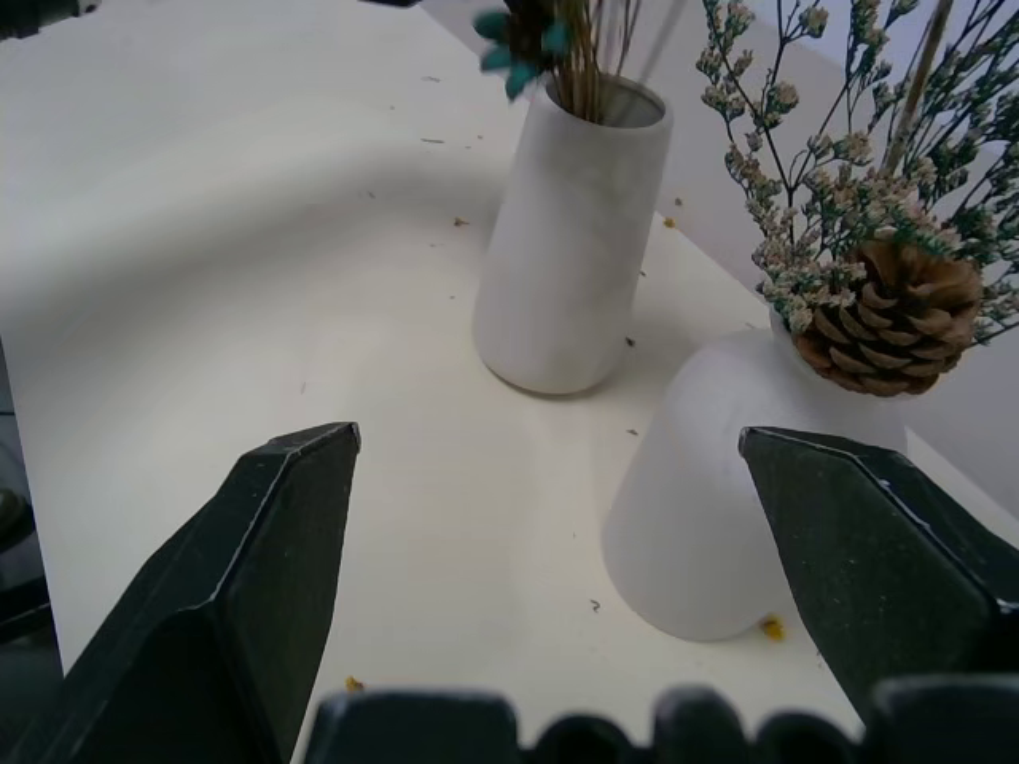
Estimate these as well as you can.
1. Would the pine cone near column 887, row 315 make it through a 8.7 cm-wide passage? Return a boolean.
True
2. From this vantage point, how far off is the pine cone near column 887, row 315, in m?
0.143
